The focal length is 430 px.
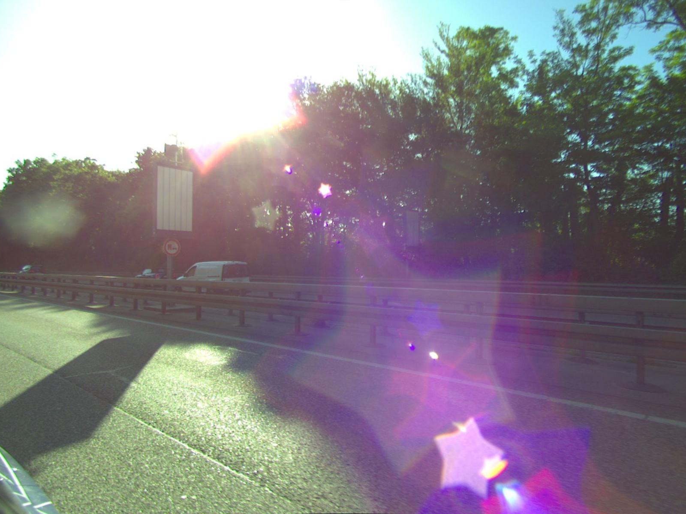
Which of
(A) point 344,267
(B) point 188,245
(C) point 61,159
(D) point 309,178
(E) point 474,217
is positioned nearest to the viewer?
(E) point 474,217

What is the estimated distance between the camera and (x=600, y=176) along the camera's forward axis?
69.7 ft

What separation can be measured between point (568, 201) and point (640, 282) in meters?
4.76

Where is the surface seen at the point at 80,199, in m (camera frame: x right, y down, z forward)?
(-32.02, -6.81, 52.47)

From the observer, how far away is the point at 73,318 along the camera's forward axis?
12.4 m

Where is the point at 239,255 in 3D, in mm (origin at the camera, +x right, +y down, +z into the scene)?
(-8664, -135, 36141)

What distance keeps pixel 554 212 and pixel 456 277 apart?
20.2ft

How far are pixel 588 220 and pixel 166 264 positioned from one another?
38.6 metres

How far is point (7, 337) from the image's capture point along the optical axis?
917cm

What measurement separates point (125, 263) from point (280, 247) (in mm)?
28406

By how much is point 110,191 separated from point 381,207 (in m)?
42.6

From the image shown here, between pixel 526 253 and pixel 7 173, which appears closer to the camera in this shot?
pixel 526 253

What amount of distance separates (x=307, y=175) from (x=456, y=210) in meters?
9.06

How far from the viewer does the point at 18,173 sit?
79218mm

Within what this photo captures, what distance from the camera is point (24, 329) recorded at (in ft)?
33.7

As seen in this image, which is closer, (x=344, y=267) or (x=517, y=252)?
(x=517, y=252)

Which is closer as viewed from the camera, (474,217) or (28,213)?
(474,217)

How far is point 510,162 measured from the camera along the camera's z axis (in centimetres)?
2145

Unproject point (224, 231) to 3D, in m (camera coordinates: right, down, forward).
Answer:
(-10.12, -2.10, 36.75)

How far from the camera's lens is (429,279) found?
82.3 feet

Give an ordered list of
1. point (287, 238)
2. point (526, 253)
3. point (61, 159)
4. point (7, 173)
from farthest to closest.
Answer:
1. point (7, 173)
2. point (61, 159)
3. point (287, 238)
4. point (526, 253)

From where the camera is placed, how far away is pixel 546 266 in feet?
68.4

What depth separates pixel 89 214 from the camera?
51.8 m
